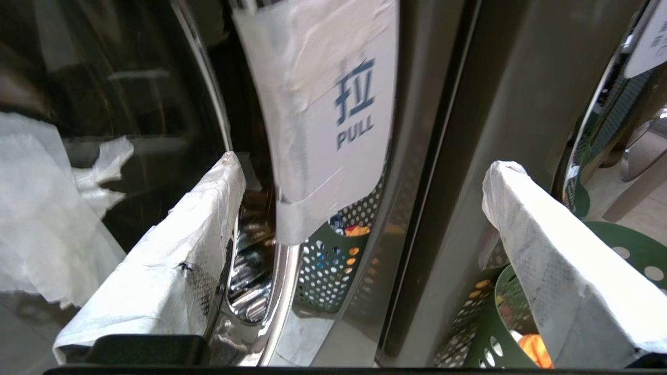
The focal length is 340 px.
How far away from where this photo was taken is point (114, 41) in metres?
0.113

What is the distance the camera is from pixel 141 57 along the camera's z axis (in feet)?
0.392
